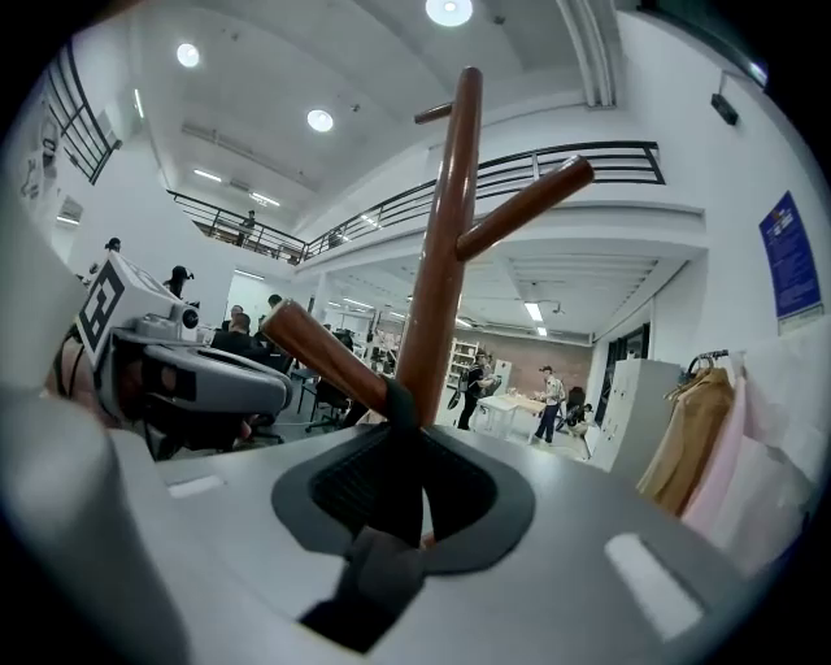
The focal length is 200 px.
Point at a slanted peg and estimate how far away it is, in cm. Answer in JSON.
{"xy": [320, 350], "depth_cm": 8.6}
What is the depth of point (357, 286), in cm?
468.4
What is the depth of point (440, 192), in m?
0.126
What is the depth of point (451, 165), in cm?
12.5
